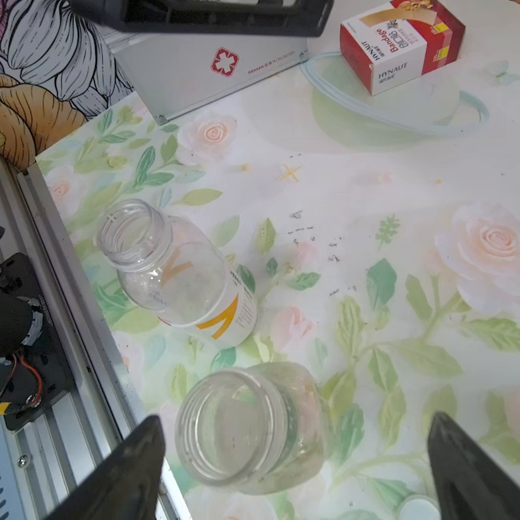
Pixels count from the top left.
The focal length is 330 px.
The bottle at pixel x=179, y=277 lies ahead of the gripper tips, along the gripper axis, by 12.0 centimetres.
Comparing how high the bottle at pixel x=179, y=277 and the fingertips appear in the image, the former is higher.
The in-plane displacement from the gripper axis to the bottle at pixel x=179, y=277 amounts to 7.9 centimetres left and 2.9 centimetres down.
